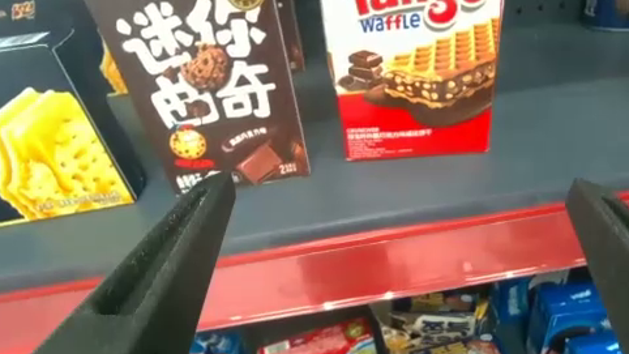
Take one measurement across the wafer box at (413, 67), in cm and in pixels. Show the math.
Actual size ≈ 9.8 cm
Edge pixels: (330, 67), (496, 67)
Apparent size = 496 - 330 = 166 px
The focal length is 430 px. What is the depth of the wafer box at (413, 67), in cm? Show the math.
Depth = focal length · actual size / apparent size = 430 · 9.8 / 166 = 25.4 cm
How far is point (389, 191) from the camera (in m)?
0.268
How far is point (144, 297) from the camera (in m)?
0.084
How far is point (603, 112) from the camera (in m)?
0.321
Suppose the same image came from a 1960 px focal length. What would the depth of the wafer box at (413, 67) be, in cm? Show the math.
Depth = focal length · actual size / apparent size = 1960 · 9.8 / 166 = 115.7 cm
